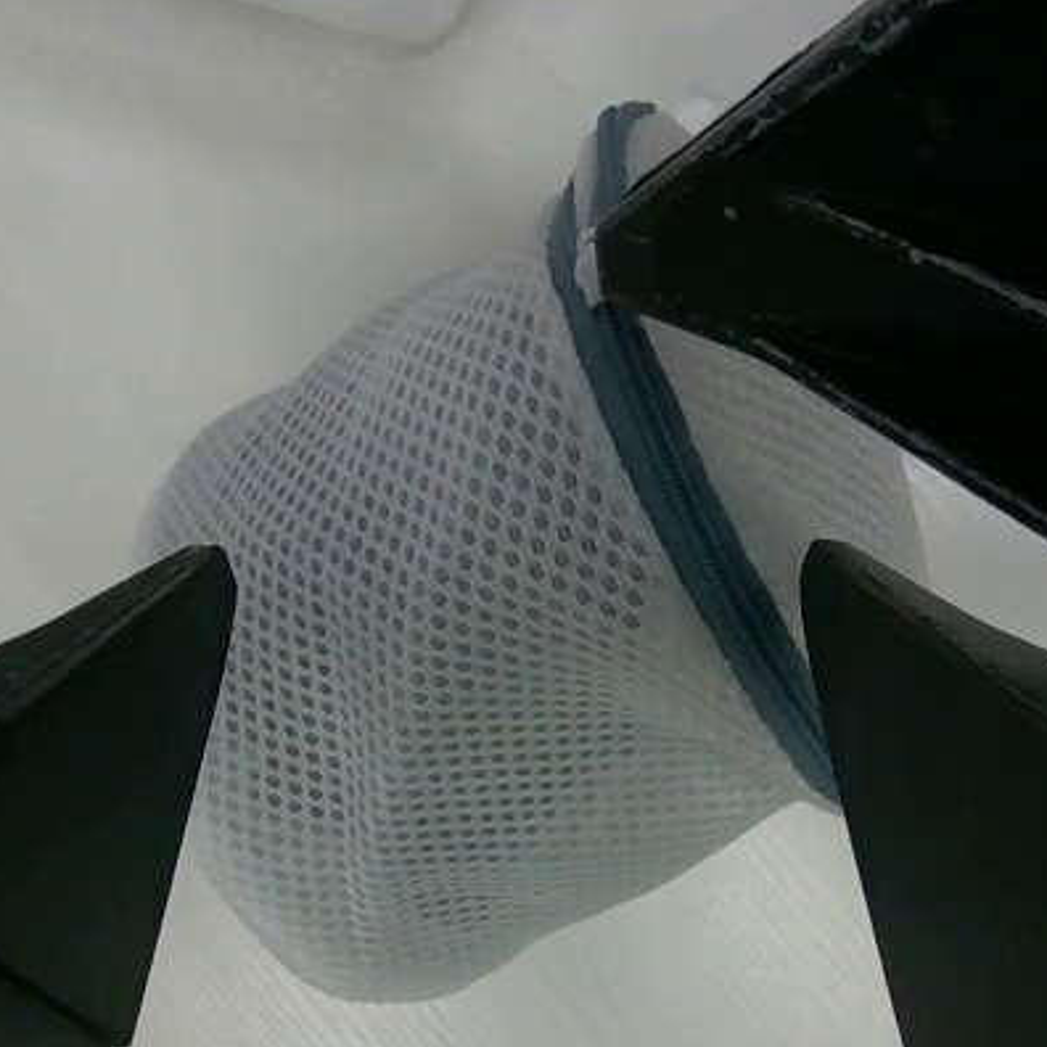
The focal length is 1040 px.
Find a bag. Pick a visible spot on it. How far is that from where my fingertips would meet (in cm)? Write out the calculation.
Where the fingertips would meet: pixel (511, 571), depth ≈ 14.9 cm
Bag: pixel (519, 527), depth ≈ 16.0 cm
Forward = object depth - fingertip depth = 16.0 - 14.9 = 1.1 cm
Right of the fingertips ≈ 0.1 cm
Down from the fingertips ≈ -0.5 cm
Total distance = √(forward² + right² + down²) = √(1.1² + 0.1² + (-0.5)²) = 1.2 cm
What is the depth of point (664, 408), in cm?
15.2
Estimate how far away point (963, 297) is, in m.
0.11
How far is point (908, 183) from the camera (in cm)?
10.7
